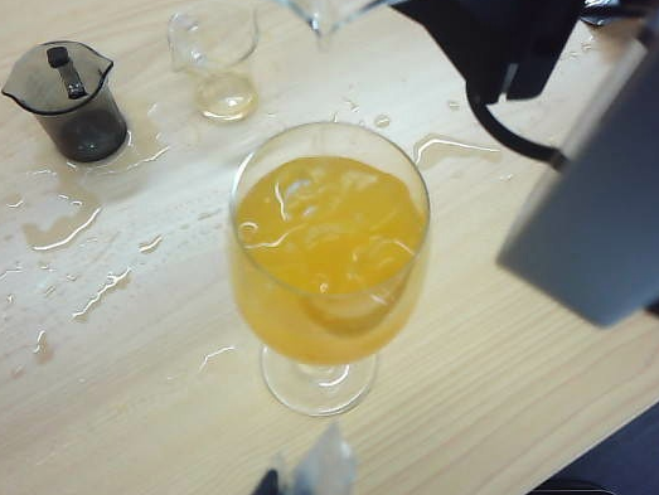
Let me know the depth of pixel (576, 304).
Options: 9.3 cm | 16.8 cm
9.3 cm

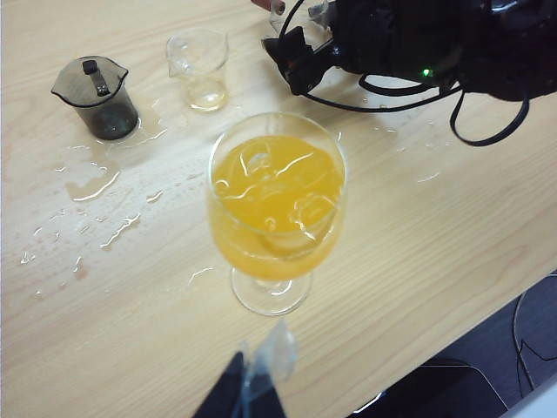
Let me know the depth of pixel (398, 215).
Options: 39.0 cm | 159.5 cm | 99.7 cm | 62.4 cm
39.0 cm

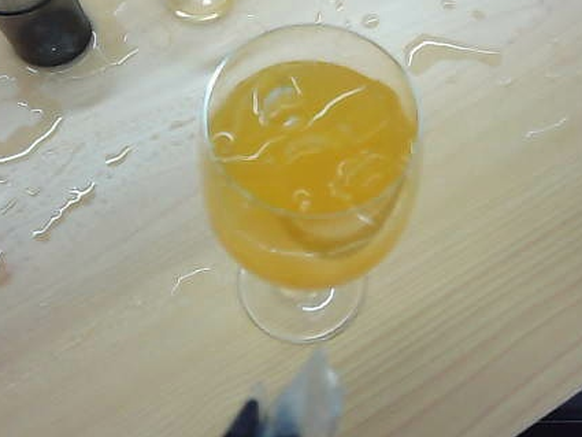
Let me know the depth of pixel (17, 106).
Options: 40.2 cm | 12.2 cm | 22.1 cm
40.2 cm

